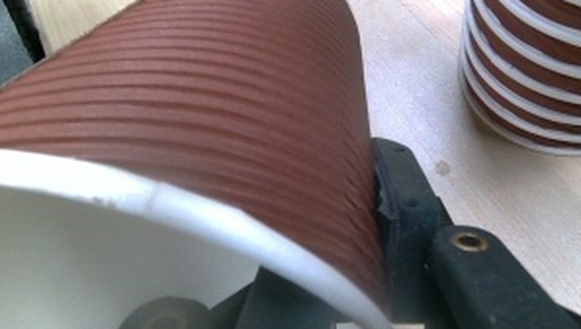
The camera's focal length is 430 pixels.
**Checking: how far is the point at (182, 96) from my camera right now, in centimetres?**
6.8 cm

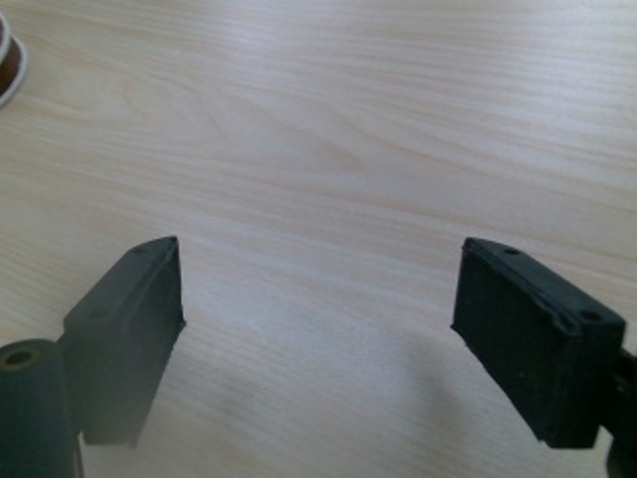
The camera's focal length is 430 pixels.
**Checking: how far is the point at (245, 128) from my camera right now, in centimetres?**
17.7 cm

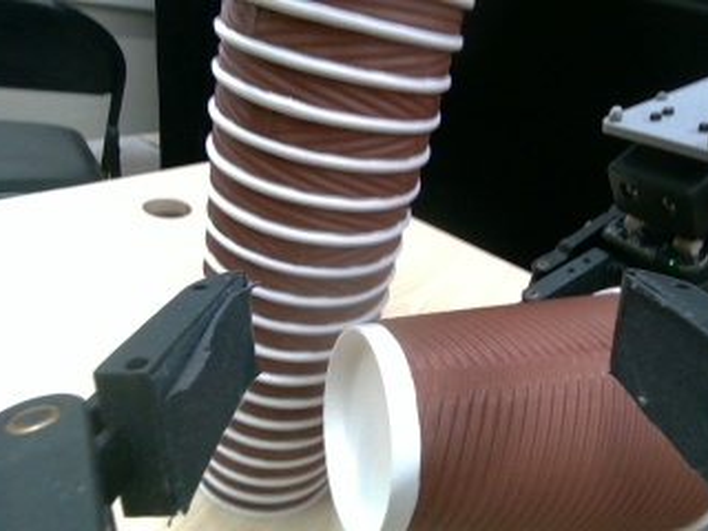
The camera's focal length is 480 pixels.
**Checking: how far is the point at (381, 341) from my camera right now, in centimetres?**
13.6 cm

